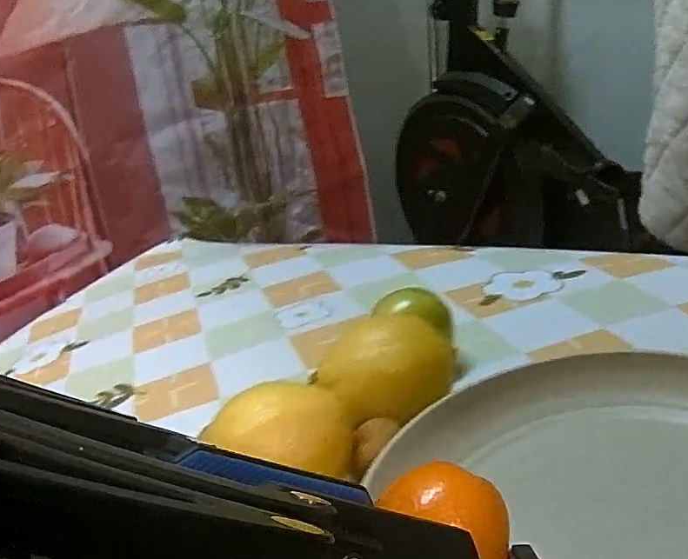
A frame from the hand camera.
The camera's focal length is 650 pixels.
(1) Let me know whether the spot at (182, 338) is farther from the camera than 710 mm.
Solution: no
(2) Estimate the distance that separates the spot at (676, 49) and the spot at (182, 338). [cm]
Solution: 66.3 cm
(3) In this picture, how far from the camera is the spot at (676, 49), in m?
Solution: 0.700 m.
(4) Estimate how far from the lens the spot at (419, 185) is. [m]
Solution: 1.529 m from the camera.
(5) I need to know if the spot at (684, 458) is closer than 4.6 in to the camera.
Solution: no
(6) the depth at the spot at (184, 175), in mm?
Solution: Its depth is about 1109 mm.
